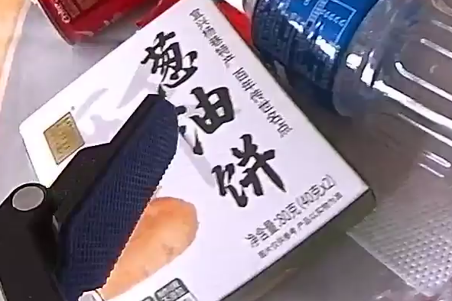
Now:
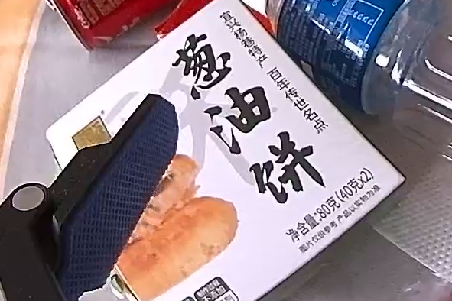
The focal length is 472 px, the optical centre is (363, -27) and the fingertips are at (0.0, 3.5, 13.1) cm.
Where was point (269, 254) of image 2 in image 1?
[229, 258]
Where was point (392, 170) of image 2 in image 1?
[356, 178]
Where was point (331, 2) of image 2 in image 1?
[303, 1]
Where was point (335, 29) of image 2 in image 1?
[306, 28]
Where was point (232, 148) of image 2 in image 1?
[195, 149]
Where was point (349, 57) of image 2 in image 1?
[319, 58]
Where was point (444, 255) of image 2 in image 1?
[416, 264]
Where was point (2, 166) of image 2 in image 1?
out of view
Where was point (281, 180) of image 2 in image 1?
[242, 184]
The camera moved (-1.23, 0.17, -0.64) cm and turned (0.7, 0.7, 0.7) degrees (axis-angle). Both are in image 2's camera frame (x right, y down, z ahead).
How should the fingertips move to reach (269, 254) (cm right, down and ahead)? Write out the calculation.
Same point in image 1: (229, 258)
Lens distortion: too large to triangulate
Depth by eye ~ 12.6 cm
Right of the camera ~ -2.9 cm
Down from the camera ~ 8.8 cm
Offset = (right, down, depth) - fingertips = (-2.9, 8.8, 12.6) - (0.0, 3.5, 13.1) = (-2.9, 5.3, -0.5) cm
Would the fingertips close on that exact spot? no
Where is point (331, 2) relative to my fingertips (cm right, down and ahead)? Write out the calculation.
Same point in image 1: (303, 1)
Lens distortion: small
Corrected for the turn = (303, 1) rotated by (-0.7, -0.7, -0.7) degrees = (297, 8)
Parallax in x = 297 - 331 = -34 px
Pixels from centre = 297 - 363 = -66 px
Depth = (focal length * move right - pixels from centre * move ahead) / parallax = (472 * (-1.23) - (-66) * (-0.64)) / (-34) = (-580.56 - 42.24) / (-34) = -622.8 / (-34) = 18.3 cm
Right of the camera = (x - centre x) * depth / focal length = (331 - 363) * 18.3 / 472 = -1.2 cm
Down from the camera = (y - centre y) * depth / focal length = (2 - (-27)) * 18.3 / 472 = 1.1 cm
Offset = (right, down, depth) - fingertips = (-1.2, 1.1, 18.3) - (0.0, 3.5, 13.1) = (-1.2, -2.4, 5.2) cm
Would the fingertips close on that exact spot? no
